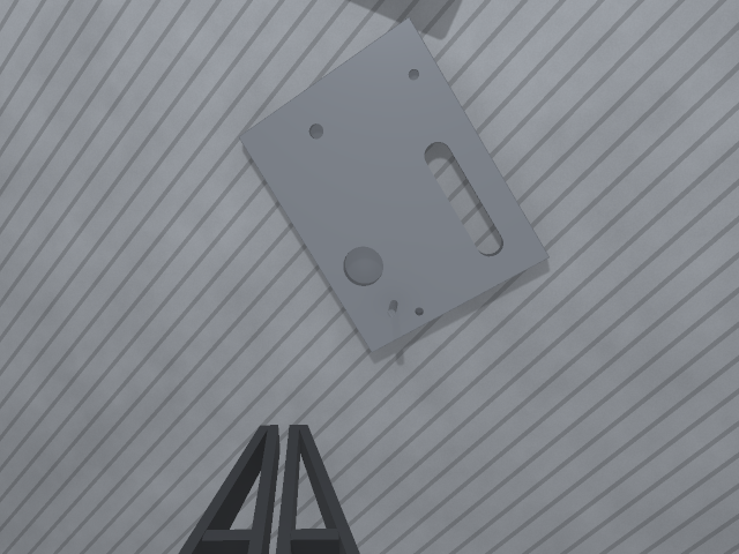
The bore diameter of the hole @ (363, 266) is 2cm.
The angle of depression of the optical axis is 77°.
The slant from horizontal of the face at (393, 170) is 0°.
